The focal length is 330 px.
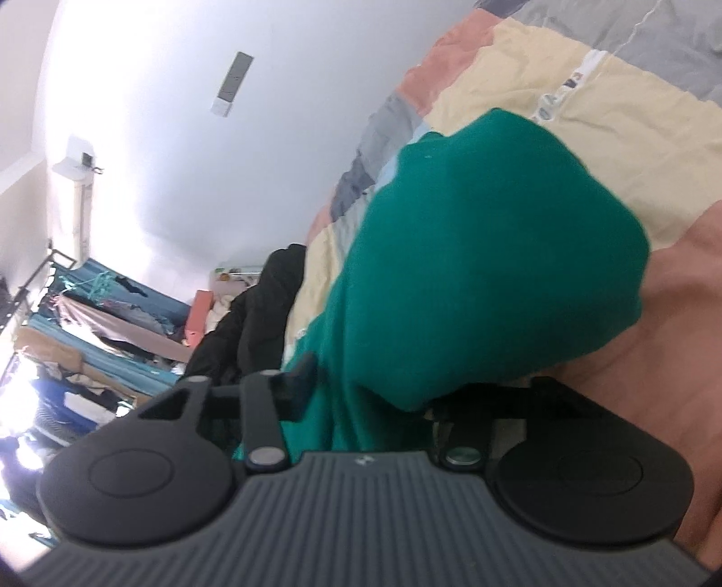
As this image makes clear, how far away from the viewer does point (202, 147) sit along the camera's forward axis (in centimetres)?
165.1

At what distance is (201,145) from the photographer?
5.390ft

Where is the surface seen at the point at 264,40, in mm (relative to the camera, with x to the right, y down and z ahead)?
(-519, -1244, 1331)

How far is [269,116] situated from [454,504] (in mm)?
1888

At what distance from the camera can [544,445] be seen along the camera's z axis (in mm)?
54

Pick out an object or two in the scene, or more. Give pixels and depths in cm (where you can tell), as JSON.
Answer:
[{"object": "green garment", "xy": [474, 253]}, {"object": "white wall", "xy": [180, 136], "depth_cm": 158.1}]

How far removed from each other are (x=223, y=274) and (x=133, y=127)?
45.89 inches

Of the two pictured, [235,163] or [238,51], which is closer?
[238,51]

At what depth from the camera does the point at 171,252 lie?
2.06 metres

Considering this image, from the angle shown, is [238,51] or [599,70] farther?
[238,51]

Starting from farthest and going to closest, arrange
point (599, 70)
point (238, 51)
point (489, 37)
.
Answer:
point (238, 51), point (489, 37), point (599, 70)

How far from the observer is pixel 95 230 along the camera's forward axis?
1.83m

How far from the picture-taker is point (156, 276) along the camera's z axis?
7.091 feet

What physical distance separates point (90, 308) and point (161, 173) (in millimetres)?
911

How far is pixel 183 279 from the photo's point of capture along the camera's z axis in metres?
2.20

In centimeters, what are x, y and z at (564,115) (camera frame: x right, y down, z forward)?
(17.4, -14.4, 22.5)

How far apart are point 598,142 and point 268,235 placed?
80.13 inches

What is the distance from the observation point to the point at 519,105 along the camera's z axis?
0.931 feet
